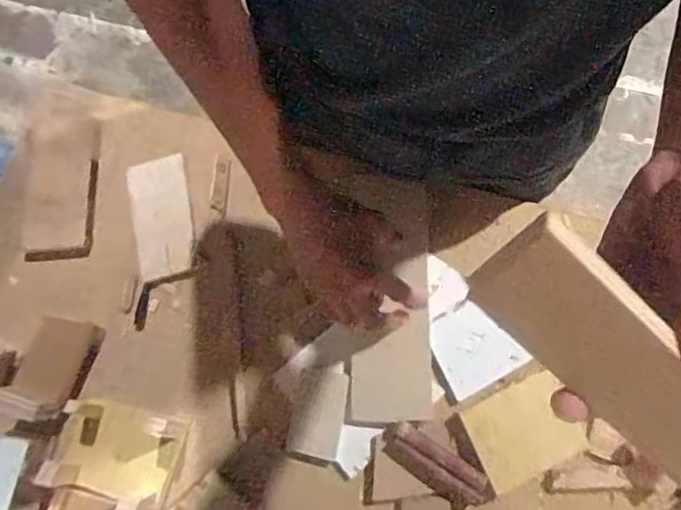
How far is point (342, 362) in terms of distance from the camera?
64.5cm

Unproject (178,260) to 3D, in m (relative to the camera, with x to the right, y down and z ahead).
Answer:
(-0.167, 0.000, 0.690)

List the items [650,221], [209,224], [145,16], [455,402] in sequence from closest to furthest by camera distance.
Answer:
[650,221]
[145,16]
[455,402]
[209,224]

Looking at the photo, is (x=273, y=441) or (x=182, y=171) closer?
(x=273, y=441)

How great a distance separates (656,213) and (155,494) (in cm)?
54.2

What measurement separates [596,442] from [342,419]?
0.831ft

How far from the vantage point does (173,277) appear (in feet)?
2.267

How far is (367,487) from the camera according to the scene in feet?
2.042

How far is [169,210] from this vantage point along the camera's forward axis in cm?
70.4

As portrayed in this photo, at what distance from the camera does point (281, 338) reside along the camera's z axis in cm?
65.8

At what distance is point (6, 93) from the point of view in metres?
1.689

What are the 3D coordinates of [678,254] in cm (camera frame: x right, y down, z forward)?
(16.5, 0.1, 26.8)

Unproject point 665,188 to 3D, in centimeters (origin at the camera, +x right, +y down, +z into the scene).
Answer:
(17.5, -3.5, 29.3)

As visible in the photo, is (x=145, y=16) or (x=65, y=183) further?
(x=65, y=183)

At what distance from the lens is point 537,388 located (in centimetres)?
59.8

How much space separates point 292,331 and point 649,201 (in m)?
0.430

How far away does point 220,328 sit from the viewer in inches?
26.11

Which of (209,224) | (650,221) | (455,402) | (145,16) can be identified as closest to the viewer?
(650,221)

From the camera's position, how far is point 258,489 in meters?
0.633

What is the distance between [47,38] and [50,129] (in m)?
1.138

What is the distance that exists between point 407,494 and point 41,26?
1618 mm

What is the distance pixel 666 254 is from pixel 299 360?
0.439 m

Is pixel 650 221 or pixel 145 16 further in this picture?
pixel 145 16
